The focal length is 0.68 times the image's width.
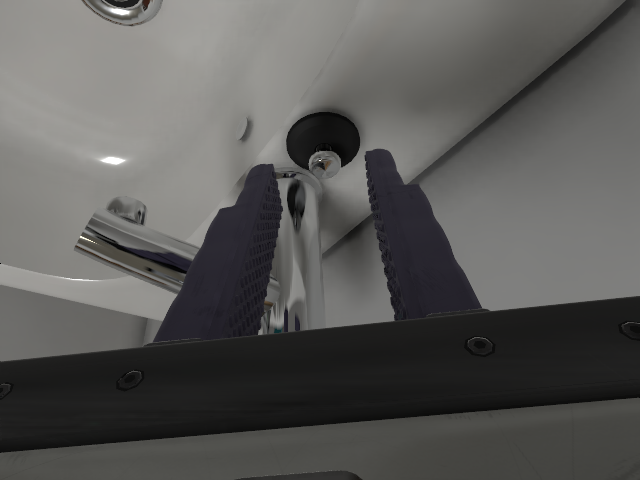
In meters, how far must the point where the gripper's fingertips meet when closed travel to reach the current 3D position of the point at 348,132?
0.082

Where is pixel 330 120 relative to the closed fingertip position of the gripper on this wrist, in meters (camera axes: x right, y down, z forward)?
(0.005, -0.045, 0.063)

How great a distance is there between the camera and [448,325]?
0.251 ft

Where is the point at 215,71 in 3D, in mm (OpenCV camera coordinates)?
(-91, -147, 387)

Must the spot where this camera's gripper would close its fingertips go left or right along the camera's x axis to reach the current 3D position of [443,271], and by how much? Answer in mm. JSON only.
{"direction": "right", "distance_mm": 29}

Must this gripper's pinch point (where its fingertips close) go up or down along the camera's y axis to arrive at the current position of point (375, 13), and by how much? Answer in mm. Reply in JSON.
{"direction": "up", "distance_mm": 87}

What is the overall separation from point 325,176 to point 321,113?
0.038 meters

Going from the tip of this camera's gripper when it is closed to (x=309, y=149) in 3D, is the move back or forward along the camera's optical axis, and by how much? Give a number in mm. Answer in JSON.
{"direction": "forward", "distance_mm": 77}

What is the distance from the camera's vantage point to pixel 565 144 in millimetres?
236

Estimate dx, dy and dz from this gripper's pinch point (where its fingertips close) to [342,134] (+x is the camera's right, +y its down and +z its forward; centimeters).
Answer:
(1.3, -3.8, 7.0)

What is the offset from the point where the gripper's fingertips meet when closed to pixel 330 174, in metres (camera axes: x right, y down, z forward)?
(0.005, -0.014, 0.070)

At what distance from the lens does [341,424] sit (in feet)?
0.206

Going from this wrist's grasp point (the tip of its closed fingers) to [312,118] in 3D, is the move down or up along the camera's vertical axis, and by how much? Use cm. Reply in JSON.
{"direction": "up", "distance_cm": 4.6}

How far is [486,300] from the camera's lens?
246mm

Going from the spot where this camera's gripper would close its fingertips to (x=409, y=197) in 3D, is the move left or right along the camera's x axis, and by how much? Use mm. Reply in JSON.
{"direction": "right", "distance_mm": 29}

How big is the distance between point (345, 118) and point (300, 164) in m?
0.045

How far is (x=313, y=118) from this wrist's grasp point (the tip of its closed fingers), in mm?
77

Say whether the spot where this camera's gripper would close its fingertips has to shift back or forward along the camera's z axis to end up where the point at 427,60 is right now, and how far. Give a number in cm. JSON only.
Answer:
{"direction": "forward", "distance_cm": 4.0}

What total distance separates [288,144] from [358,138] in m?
0.045

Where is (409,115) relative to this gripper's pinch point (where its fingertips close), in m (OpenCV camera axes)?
(0.055, -0.050, 0.070)
